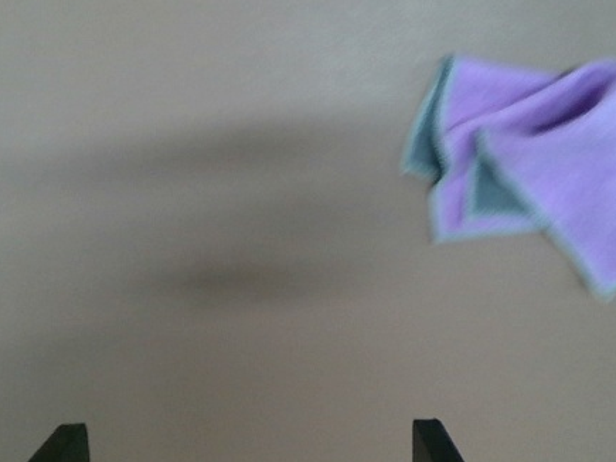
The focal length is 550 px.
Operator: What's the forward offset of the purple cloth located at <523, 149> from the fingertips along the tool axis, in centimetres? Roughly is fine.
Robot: About 22 centimetres, forward only.
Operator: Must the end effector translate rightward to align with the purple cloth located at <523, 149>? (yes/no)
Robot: Yes
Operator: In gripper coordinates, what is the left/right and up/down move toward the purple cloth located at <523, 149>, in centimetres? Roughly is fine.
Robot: Move 17 centimetres to the right and 9 centimetres up.
